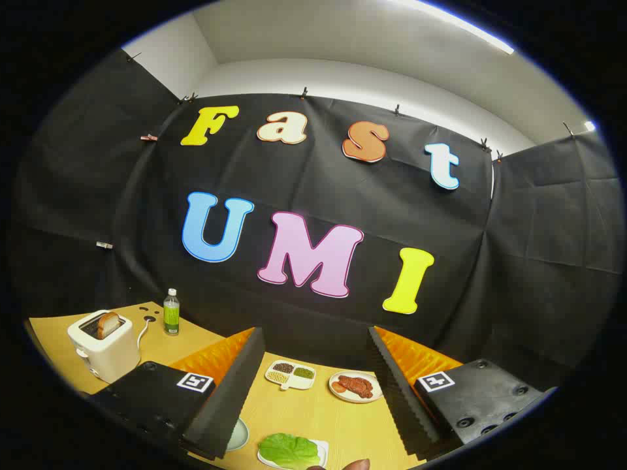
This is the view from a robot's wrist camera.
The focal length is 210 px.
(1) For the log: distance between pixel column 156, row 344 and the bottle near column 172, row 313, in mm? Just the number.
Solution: 157
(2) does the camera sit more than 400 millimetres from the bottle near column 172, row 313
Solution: yes
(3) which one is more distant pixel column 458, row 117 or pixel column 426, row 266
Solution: pixel column 458, row 117
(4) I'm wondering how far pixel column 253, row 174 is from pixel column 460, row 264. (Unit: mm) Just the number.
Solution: 997
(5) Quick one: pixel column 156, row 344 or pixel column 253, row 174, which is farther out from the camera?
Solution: pixel column 253, row 174
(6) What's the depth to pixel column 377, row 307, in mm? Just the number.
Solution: 757
